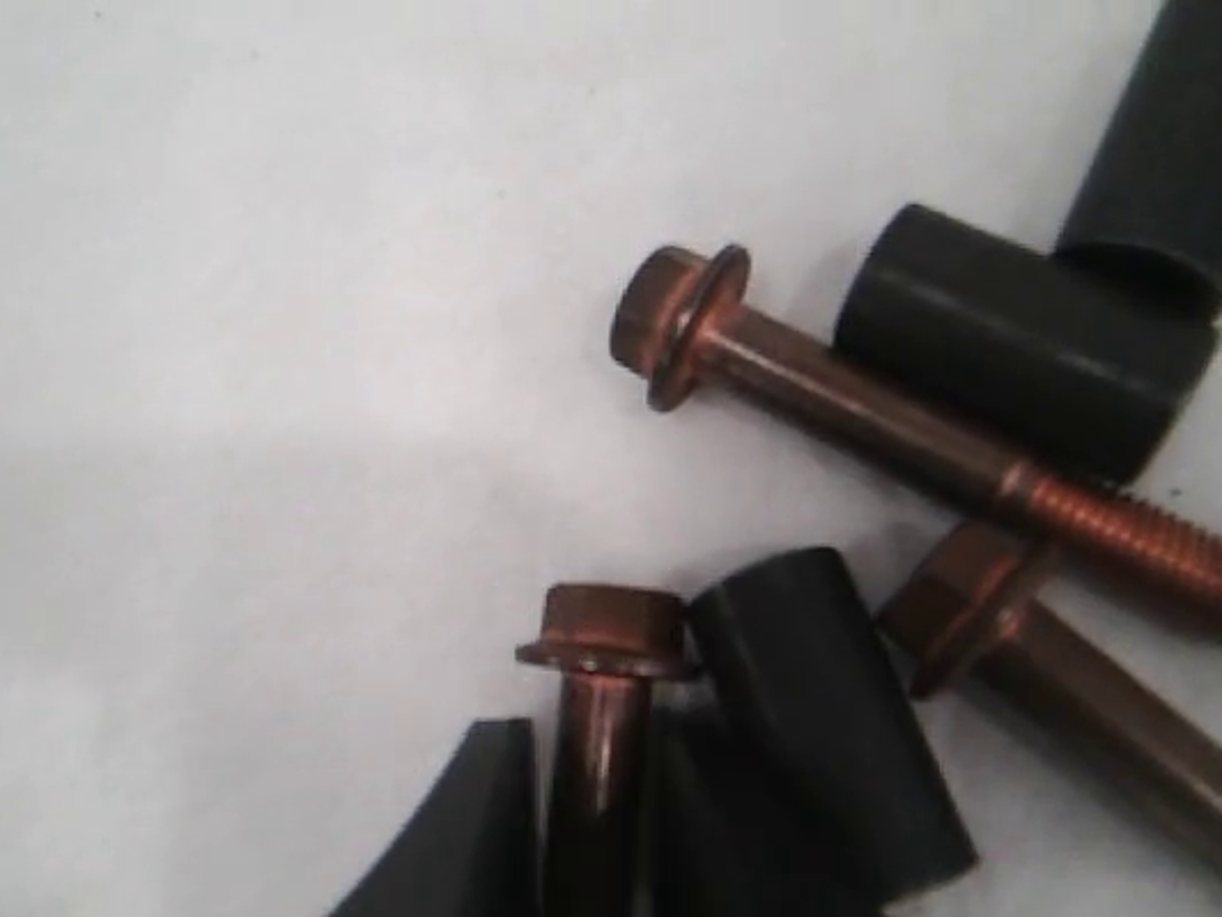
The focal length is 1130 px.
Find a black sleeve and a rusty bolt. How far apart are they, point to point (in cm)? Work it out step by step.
Black sleeve: at (832, 722), depth: about 10.1 cm
Rusty bolt: at (596, 807), depth: about 10.8 cm
Offset in the image plane: about 2.3 cm
Depth offset = 10.8 - 10.1 = 0.7 cm
Distance = sqrt(offset in the image plane^2 + depth offset^2) = sqrt(2.3^2 + 0.7^2) = 2.4 cm
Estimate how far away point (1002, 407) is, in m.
0.107
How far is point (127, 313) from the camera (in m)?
0.147
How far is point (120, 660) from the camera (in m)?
0.136
